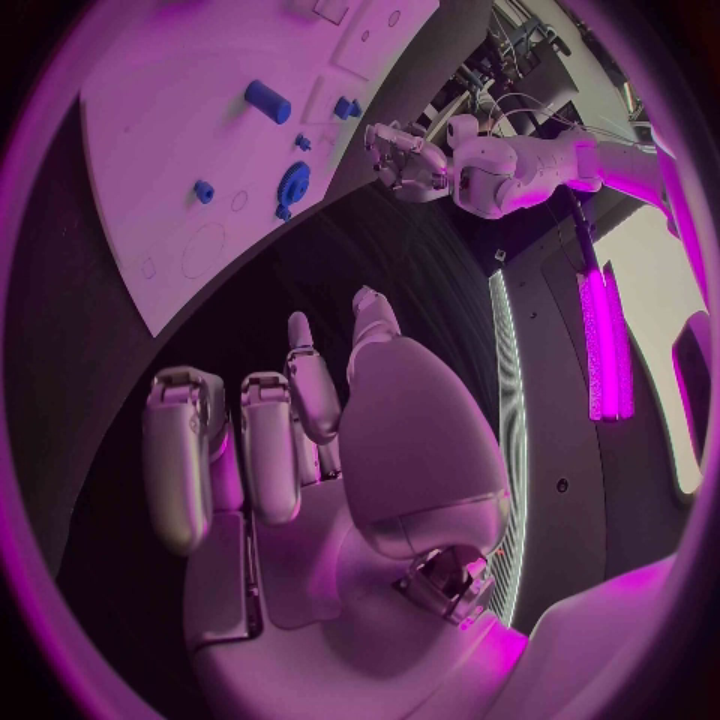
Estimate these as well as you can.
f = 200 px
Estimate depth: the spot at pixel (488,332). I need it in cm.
207.4 cm
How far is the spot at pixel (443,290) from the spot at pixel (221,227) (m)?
1.535 m
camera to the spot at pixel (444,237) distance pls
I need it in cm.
183.1 cm
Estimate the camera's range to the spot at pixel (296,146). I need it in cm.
19.5 cm
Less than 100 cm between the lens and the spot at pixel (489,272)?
no
